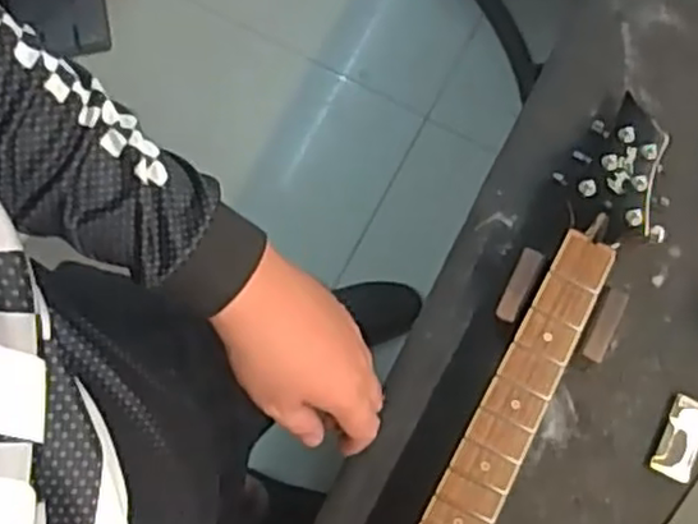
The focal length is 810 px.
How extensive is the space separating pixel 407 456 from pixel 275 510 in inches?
24.42

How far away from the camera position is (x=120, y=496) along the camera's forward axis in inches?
13.81

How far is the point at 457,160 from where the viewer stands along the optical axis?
5.036ft

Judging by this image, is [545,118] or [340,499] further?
[545,118]

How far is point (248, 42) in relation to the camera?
1.66 meters

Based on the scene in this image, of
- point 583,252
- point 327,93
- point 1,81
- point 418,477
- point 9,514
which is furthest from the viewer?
point 327,93

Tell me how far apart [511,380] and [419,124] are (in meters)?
1.02

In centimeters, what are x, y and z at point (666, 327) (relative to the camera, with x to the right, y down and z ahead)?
(28.4, 5.8, 69.5)

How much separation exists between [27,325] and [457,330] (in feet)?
1.53

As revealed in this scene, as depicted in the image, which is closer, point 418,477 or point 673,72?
point 673,72

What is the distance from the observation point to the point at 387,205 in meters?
1.53

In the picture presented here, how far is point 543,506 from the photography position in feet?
2.19

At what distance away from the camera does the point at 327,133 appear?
1605mm

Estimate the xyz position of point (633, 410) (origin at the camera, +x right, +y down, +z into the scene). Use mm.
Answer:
(247, 129, 675)

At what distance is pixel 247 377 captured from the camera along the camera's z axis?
0.54 meters

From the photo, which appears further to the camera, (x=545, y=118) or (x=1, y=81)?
(x=545, y=118)

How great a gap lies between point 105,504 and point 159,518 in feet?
0.55

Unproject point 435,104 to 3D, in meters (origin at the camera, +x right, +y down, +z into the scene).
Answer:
(0.171, -0.303, 1.583)

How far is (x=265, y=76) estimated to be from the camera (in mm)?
1642

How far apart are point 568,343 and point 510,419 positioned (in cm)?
7.6

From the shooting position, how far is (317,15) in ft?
5.45

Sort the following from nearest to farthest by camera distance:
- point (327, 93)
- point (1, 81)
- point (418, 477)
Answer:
point (1, 81) → point (418, 477) → point (327, 93)
